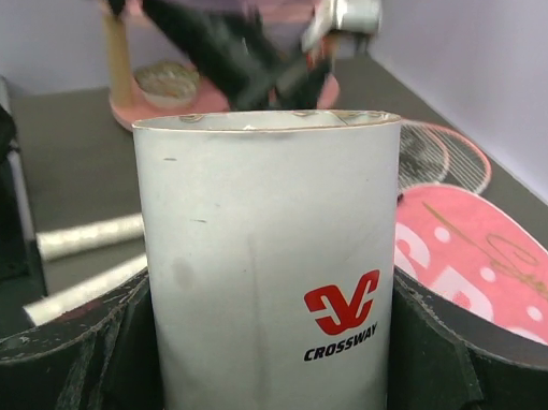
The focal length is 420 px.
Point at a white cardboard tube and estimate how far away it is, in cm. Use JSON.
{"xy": [269, 207], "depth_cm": 7.4}
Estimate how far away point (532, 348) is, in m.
0.069
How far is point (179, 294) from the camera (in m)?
0.085
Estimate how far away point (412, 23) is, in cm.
86.3
